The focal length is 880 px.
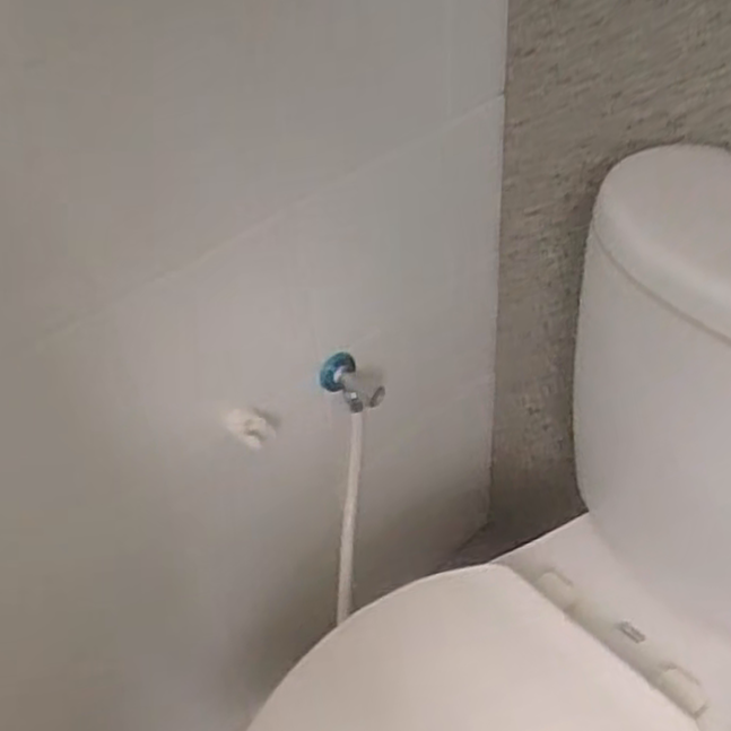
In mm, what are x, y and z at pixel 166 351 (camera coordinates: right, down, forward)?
(-189, -13, 833)

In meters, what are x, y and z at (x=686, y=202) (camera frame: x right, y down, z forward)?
(0.261, -0.132, 0.721)

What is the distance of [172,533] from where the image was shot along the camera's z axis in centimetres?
92.2

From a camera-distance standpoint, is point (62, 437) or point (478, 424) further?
point (478, 424)

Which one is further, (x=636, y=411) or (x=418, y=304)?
(x=418, y=304)

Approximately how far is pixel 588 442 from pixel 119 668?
54.0 centimetres

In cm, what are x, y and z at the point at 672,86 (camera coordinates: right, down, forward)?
(27.4, -24.9, 79.4)

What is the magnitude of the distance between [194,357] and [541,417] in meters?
0.539

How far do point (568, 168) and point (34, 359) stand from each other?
0.564m

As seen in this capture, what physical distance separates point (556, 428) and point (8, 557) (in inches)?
28.11

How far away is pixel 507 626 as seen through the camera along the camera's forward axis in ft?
2.672

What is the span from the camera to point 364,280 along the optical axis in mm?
949

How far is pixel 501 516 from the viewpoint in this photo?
131.7cm

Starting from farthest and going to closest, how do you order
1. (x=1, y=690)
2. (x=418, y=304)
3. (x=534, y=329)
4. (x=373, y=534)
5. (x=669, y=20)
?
(x=373, y=534), (x=534, y=329), (x=418, y=304), (x=1, y=690), (x=669, y=20)

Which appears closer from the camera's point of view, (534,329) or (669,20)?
(669,20)

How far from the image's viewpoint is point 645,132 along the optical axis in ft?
2.728

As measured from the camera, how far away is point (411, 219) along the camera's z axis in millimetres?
936

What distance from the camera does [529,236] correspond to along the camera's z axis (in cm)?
103.6

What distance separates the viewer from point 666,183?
737 millimetres

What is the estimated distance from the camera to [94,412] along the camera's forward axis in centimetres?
82.3

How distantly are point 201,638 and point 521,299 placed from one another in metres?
0.556

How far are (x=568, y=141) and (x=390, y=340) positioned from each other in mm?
287

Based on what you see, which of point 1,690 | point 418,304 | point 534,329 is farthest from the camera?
point 534,329
